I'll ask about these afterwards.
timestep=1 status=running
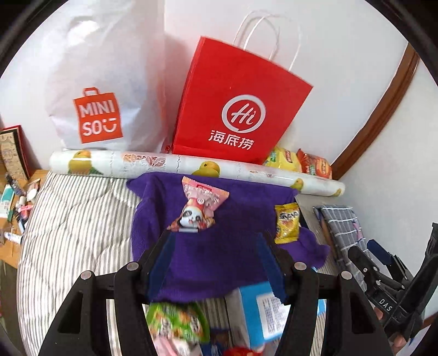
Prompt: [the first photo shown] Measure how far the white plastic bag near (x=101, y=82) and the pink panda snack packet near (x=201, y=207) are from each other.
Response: 250 mm.

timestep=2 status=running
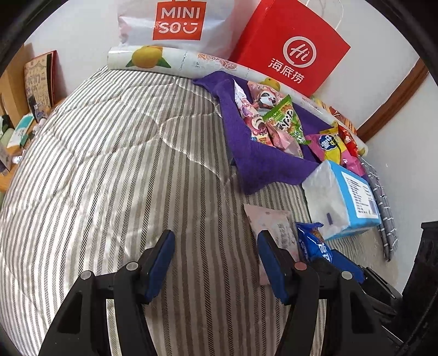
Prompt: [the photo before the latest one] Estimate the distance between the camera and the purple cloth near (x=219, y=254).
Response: 264 mm.

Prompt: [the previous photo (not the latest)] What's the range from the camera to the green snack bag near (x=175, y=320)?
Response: 145 mm.

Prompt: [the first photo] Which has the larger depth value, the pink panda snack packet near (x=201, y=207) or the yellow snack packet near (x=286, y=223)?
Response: The yellow snack packet.

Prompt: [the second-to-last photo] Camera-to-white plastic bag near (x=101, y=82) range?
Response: 165 mm.

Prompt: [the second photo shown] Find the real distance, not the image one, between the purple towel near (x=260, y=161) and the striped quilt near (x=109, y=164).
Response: 148 mm.

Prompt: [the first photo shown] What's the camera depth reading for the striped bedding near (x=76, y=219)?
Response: 212 mm.

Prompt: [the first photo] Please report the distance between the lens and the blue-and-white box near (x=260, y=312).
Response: 166 mm.

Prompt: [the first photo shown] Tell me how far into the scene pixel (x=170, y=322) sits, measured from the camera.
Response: 142 mm.

